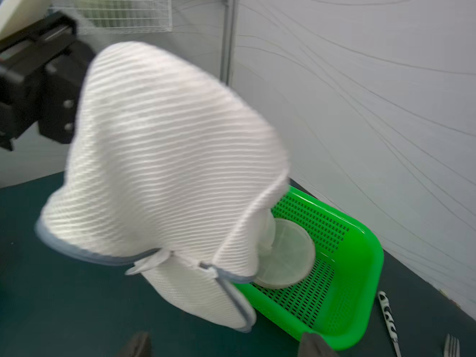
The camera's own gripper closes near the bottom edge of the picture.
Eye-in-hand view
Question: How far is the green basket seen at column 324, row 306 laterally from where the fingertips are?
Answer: right: 19.4 centimetres

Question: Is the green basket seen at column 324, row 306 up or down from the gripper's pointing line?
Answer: down

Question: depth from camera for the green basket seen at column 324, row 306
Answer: 46.4 centimetres

